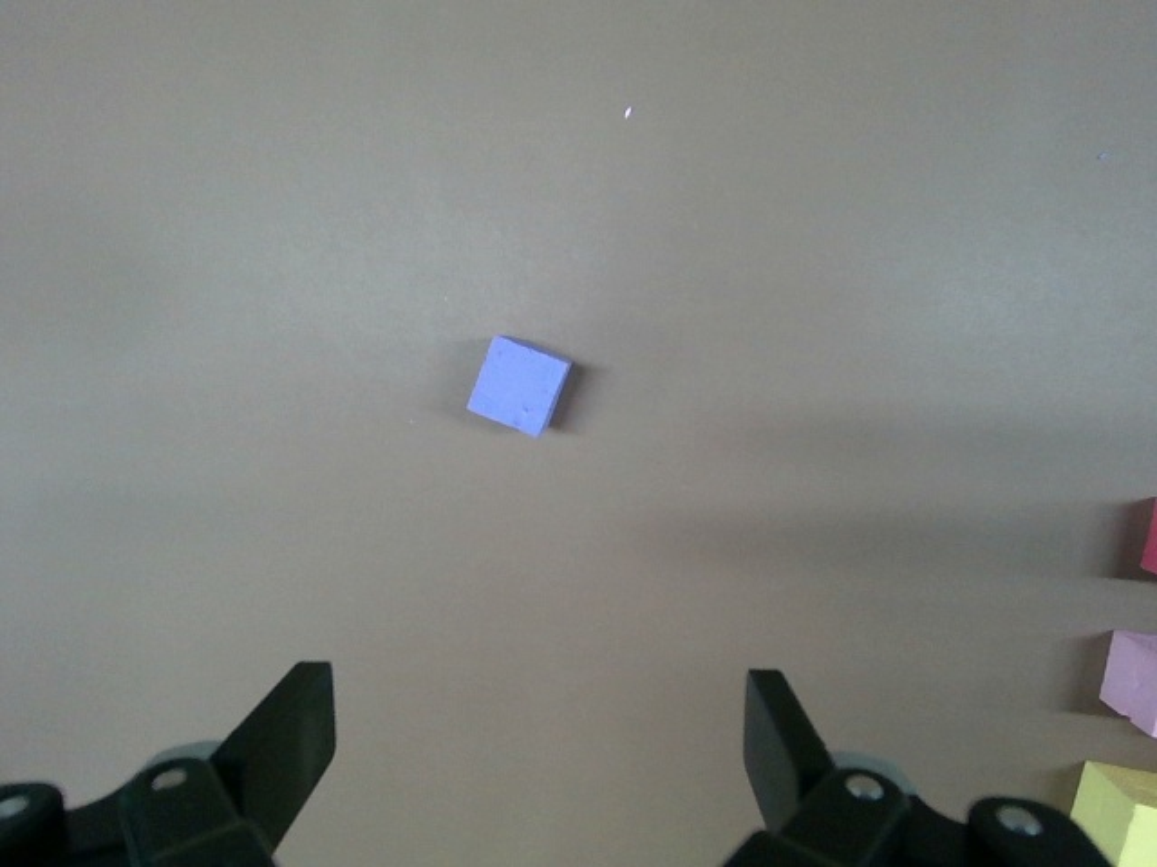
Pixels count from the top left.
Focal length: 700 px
If a scanner bar swept this photo starting at its right side, which would it pass over later, the purple block at x=519, y=378 or the pink block at x=1130, y=672? the purple block
Suppose the robot picks up the pink block at x=1130, y=672, then the purple block at x=519, y=378. Which way does its hand move between the picks, right or left? left
Suppose the image is rotated 180 degrees. Which of the purple block at x=519, y=378 or the pink block at x=1130, y=672 would end up nearer the top edge? the pink block
